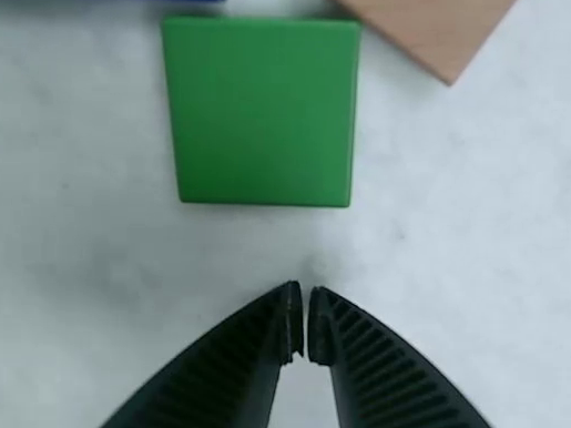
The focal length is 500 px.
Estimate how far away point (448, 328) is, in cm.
12.1
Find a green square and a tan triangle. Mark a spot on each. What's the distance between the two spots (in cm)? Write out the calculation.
Green square: at (262, 90), depth ≈ 9.5 cm
Tan triangle: at (439, 18), depth ≈ 8.9 cm
Gap across the image ≈ 3.4 cm
Depth gap = 9.5 - 8.9 = 0.6 cm
Straight-line distance = √(gap across the image² + depth gap²) = √(3.4² + 0.6²) = 3.5 cm
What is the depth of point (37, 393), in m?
0.135
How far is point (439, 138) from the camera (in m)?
0.105
